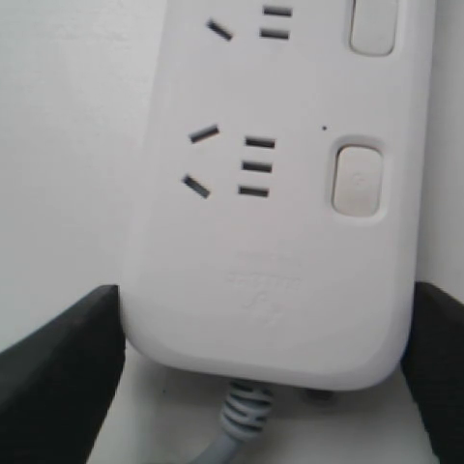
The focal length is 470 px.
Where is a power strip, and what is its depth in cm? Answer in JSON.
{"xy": [269, 273], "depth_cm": 10.5}
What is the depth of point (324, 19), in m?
0.118
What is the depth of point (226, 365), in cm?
10.3
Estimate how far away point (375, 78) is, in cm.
11.5
